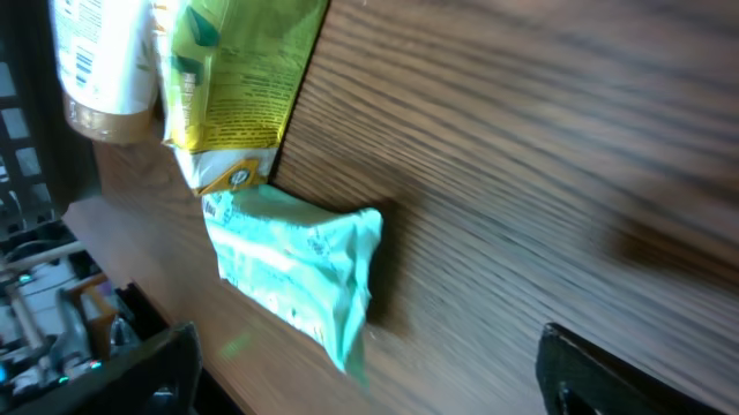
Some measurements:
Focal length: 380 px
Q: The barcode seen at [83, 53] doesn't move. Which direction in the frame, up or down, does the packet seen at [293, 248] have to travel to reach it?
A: up
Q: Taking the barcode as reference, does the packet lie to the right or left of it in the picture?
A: right
